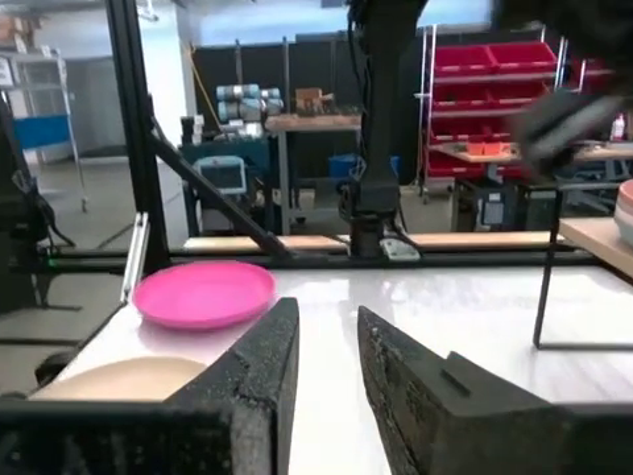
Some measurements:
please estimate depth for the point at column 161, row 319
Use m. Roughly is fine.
0.50m.
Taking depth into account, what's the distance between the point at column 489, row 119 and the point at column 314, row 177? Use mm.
1633mm.
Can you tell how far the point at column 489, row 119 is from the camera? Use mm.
3767mm.
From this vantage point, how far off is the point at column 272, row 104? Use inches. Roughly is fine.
114in.
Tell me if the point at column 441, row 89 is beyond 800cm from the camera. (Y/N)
N.
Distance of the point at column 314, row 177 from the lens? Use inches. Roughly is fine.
132in.
